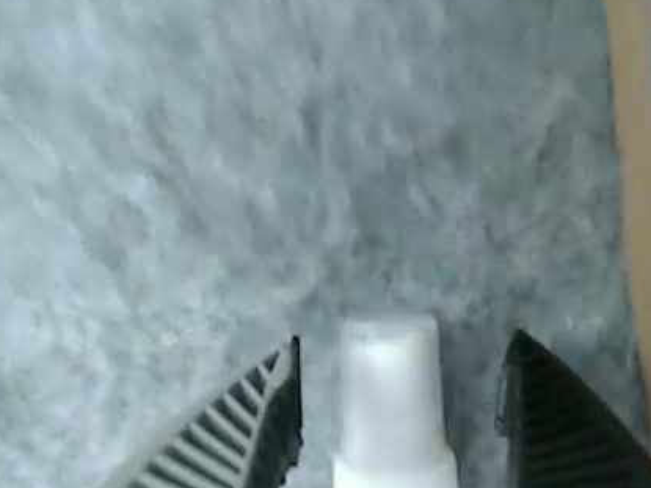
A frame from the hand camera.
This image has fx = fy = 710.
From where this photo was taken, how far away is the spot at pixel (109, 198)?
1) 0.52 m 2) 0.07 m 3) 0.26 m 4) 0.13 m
4) 0.13 m

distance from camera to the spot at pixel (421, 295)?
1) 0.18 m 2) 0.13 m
2) 0.13 m

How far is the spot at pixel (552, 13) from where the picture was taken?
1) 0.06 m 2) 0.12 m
2) 0.12 m

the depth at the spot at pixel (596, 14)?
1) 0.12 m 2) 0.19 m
1) 0.12 m

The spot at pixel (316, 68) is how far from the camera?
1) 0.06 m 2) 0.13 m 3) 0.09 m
2) 0.13 m

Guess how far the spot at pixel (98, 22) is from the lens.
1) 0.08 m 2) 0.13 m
2) 0.13 m

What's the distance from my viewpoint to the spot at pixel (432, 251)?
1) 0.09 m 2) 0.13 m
2) 0.13 m

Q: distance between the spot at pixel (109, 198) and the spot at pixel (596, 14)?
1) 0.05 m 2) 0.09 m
2) 0.09 m

